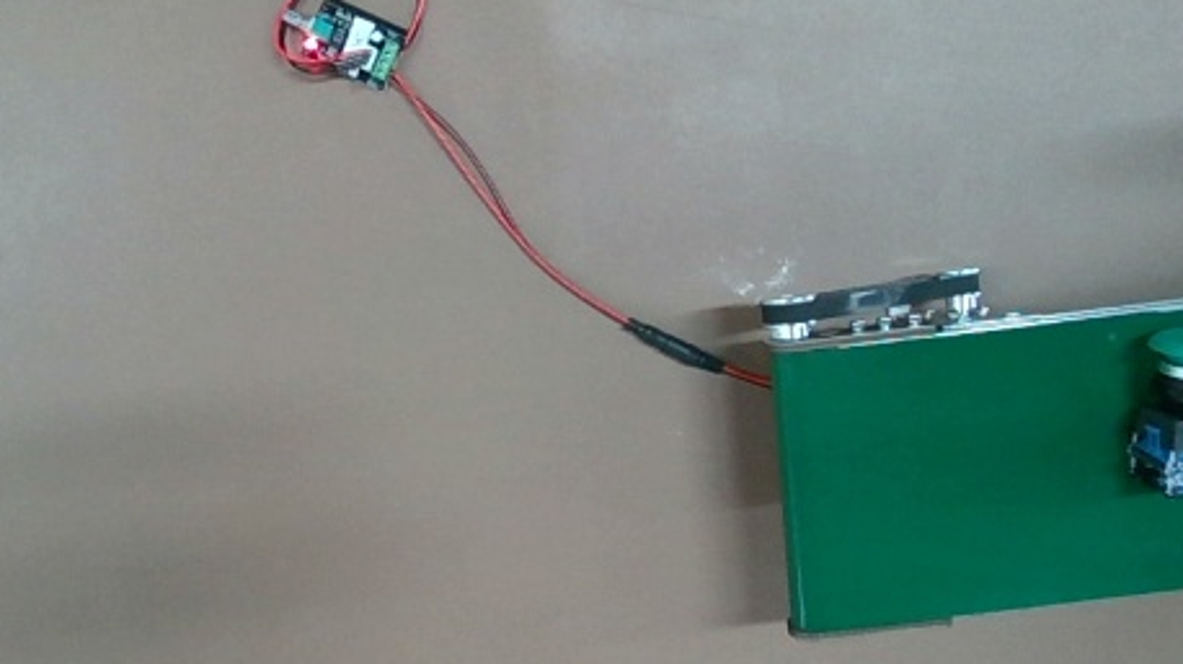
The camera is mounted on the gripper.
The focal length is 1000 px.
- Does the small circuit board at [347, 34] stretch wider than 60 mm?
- no
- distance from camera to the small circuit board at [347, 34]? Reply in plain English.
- From where the picture was taken, the small circuit board at [347, 34] is about 54.0 cm away.
